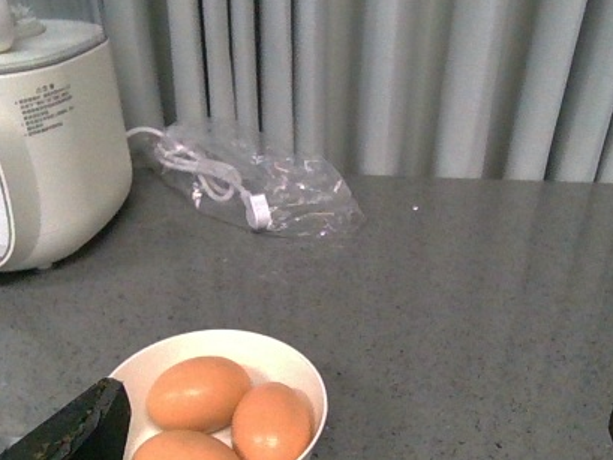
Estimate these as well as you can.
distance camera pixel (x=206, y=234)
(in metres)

0.564

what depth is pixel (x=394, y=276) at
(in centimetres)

50.3

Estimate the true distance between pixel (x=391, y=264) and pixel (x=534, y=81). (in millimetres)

291

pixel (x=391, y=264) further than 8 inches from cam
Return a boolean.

True

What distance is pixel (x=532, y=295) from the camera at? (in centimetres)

47.9

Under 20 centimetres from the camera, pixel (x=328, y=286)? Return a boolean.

False

